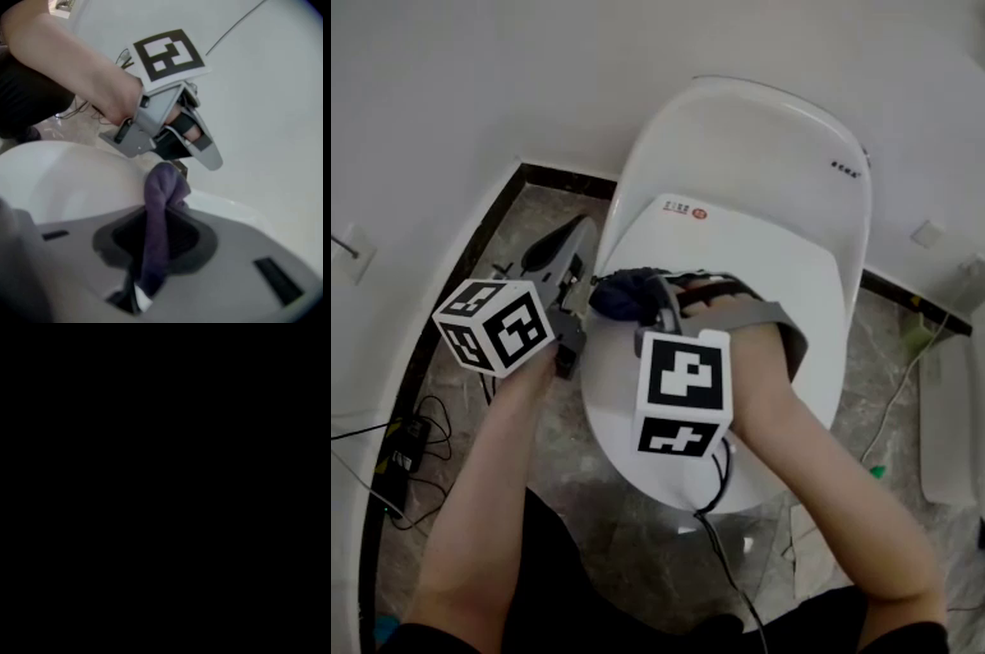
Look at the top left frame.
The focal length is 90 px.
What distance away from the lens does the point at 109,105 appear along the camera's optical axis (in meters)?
0.092

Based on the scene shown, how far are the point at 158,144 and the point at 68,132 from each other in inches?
21.99

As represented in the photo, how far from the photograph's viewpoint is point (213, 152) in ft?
0.378

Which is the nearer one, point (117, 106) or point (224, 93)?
point (117, 106)

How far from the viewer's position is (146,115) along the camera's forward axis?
8.1cm

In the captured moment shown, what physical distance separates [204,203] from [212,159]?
0.538 ft

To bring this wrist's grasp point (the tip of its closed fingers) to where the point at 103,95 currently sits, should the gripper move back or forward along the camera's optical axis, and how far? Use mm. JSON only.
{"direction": "back", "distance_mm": 25}

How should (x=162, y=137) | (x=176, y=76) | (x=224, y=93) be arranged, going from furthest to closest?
(x=224, y=93), (x=162, y=137), (x=176, y=76)

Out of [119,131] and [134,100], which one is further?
[119,131]

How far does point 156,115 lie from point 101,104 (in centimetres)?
7.2

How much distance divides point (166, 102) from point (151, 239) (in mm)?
133

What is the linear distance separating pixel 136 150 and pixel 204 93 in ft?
1.735

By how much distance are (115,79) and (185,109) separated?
3.05 inches

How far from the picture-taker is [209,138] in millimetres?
103

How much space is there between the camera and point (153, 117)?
8.1 centimetres

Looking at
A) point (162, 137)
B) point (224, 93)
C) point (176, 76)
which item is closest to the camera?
point (176, 76)

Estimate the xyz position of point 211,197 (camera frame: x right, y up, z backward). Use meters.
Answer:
(0.134, -0.095, -0.233)

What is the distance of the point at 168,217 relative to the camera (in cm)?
9.2

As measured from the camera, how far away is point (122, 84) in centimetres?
7.2

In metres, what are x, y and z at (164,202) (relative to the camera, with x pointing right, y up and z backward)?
(0.003, -0.045, -0.099)

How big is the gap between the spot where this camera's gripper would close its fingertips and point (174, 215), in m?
0.036

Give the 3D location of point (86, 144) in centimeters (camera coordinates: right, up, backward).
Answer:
(-41.1, 9.2, -43.4)

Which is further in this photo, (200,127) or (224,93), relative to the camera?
(224,93)

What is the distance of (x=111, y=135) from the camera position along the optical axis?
122mm

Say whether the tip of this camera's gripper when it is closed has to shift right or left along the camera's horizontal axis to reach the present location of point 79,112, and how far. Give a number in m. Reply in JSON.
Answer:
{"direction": "left", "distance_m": 0.495}

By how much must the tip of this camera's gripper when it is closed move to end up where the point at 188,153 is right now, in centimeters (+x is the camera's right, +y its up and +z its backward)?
(6.0, 6.4, -5.3)

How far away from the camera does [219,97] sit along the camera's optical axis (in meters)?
0.410
